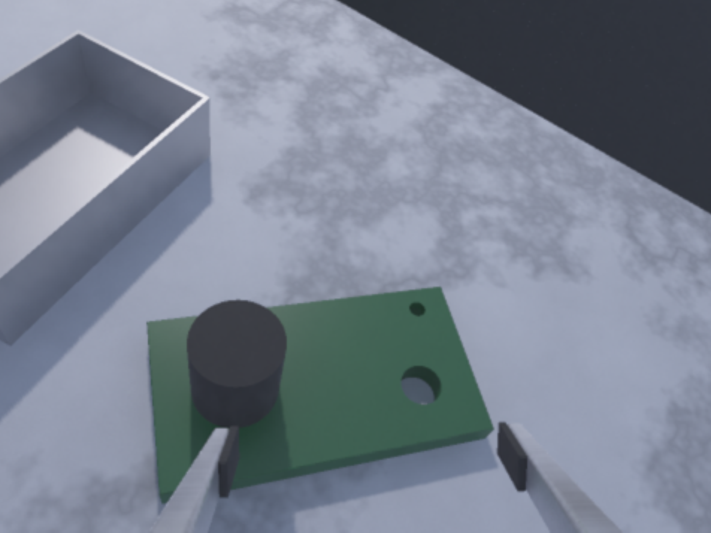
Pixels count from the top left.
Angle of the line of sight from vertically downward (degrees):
37
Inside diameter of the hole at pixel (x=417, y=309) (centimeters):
0.8
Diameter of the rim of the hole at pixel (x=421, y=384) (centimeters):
1.9
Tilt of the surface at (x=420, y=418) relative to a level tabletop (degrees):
0
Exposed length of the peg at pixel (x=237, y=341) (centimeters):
4.1
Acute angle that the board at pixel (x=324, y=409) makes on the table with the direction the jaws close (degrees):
13
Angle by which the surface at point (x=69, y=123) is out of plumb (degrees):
90
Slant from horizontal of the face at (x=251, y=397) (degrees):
90
